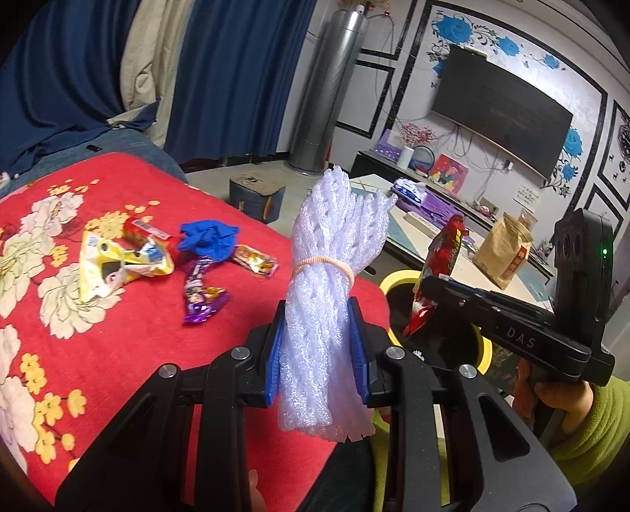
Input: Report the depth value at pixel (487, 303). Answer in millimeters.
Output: Estimated at 126 mm.
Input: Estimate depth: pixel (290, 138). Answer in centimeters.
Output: It's about 239.0 cm away.
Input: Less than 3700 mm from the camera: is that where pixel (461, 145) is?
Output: yes
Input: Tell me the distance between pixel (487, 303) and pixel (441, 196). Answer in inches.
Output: Approximately 69.9 in.
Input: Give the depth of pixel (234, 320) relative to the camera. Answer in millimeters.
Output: Somewhere near 209 mm.
